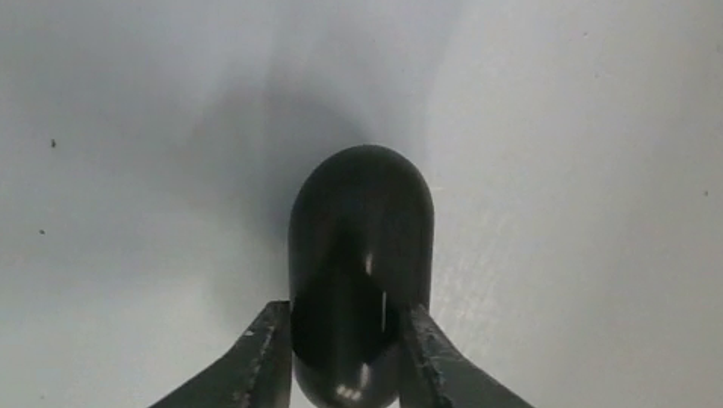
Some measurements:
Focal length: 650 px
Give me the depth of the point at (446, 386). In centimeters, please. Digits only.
9.4

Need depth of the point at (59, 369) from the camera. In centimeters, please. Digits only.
14.5

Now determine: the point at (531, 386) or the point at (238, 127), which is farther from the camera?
point at (531, 386)

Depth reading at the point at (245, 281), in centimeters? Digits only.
15.8

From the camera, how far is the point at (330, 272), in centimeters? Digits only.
13.8

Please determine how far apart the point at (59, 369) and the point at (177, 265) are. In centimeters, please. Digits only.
3.5

